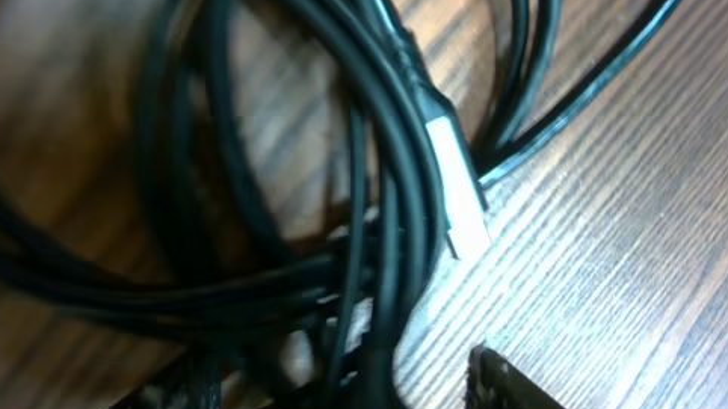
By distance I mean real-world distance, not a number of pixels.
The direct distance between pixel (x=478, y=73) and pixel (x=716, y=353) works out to 0.146 m.
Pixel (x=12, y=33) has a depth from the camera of 0.071 m.
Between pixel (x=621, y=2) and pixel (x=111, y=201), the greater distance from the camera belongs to pixel (x=621, y=2).
